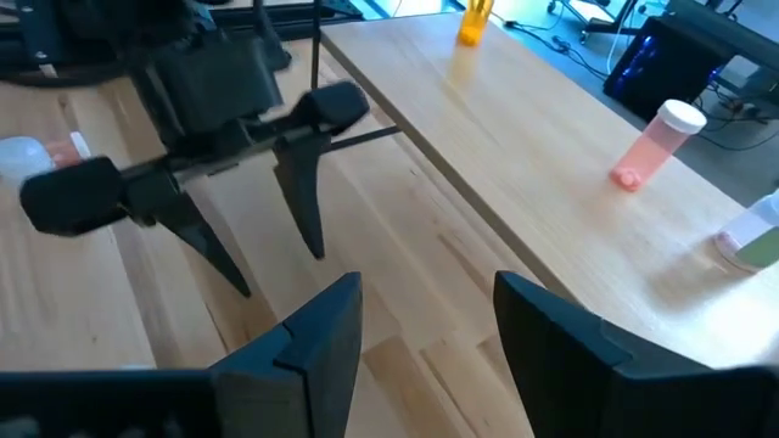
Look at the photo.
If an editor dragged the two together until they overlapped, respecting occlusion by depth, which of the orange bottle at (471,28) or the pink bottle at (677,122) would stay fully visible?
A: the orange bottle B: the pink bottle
B: the pink bottle

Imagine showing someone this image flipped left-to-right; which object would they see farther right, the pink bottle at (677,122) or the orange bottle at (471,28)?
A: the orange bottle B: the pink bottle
A: the orange bottle

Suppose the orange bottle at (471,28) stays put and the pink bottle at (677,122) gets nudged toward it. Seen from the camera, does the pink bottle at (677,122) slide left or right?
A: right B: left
B: left

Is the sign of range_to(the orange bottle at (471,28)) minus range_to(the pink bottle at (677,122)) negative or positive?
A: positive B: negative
A: positive

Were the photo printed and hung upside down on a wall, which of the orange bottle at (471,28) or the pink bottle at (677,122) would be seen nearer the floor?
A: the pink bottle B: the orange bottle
B: the orange bottle

